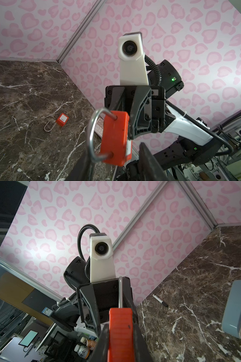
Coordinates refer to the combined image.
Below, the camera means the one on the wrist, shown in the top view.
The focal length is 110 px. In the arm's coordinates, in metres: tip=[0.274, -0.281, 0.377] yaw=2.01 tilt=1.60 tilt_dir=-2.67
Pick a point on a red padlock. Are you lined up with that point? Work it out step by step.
Red padlock: at (114, 137)
Going straight down, the gripper lands at: (114, 149)
Gap right in the image ≈ -0.008 m
Gap up in the image ≈ 0.002 m
Image right, in the arm's axes = (cos(yaw), sin(yaw)) = (cos(2.01), sin(2.01)) = (-0.425, 0.905)
Image up, in the arm's axes = (-sin(yaw), cos(yaw)) = (-0.905, -0.425)
Move = gap right × image right + gap up × image up = -0.008 × (-0.425, 0.905) + 0.002 × (-0.905, -0.425) = (0.002, -0.008) m
Target = tip + move = (0.274, -0.281) + (0.002, -0.008) = (0.276, -0.289) m
Length of the move = √(0.002² + (-0.008)²) = 0.008 m
Lined up (within 0.02 m)? 0.008 < 0.02, so yes
